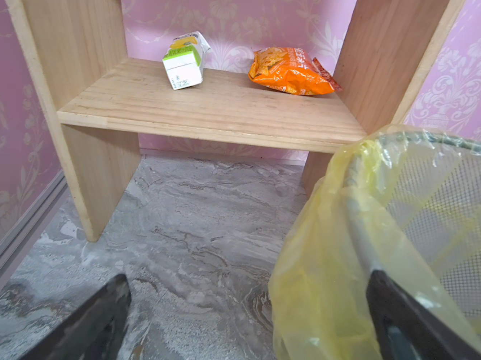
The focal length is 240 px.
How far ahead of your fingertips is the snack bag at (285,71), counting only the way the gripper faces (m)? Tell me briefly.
It's 0.311 m.
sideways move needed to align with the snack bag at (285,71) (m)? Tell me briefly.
Around 0.053 m to the right.
